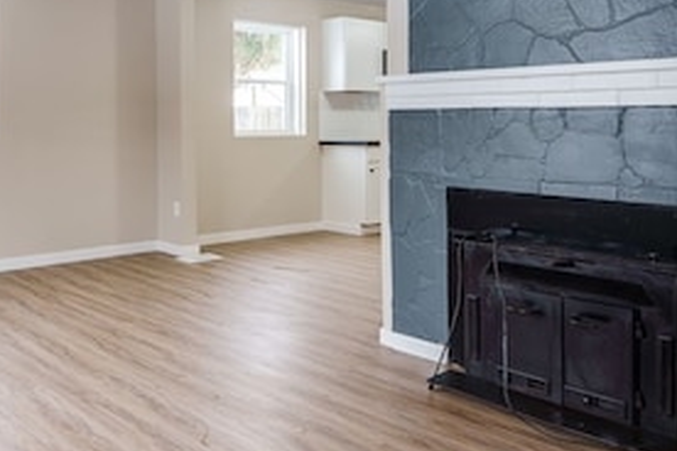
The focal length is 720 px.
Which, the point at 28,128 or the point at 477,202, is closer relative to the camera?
the point at 477,202

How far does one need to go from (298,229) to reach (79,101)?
2.85 metres

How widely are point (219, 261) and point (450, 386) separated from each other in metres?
3.12

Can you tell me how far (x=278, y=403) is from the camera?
10.8ft

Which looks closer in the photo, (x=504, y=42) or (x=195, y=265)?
(x=504, y=42)

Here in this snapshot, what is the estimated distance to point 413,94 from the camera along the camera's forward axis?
3.90 m

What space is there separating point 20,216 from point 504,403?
402cm

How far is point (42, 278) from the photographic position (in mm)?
5389

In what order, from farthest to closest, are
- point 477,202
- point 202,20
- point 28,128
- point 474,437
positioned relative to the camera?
point 202,20 → point 28,128 → point 477,202 → point 474,437

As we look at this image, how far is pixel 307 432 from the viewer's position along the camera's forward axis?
9.94ft

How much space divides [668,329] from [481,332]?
2.54 feet

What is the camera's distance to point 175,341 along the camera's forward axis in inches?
159

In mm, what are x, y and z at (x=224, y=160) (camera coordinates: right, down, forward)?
(-1150, -656, 7070)

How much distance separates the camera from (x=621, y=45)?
3.25m

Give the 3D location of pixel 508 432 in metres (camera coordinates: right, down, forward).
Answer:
(0.64, 0.79, 3.21)

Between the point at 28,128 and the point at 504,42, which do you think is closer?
the point at 504,42

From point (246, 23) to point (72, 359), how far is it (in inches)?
174

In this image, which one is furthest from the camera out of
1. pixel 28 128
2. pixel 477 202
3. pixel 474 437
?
pixel 28 128

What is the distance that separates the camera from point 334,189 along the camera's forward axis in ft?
26.2

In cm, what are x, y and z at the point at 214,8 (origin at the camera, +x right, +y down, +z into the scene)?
(-121, -213, 676)

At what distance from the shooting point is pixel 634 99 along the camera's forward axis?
3.21 metres

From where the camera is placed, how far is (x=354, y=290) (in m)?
5.42

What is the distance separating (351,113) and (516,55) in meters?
4.71
